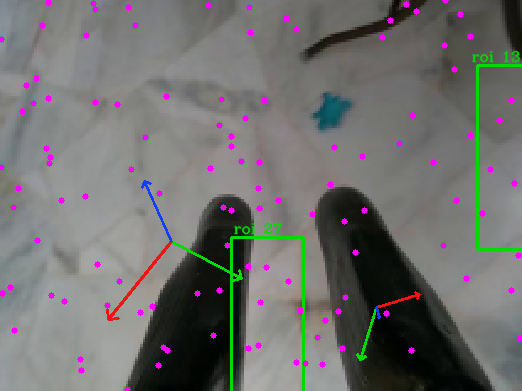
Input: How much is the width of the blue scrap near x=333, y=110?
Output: 6.2 cm
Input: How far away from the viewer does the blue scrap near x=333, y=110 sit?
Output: 78.2 cm
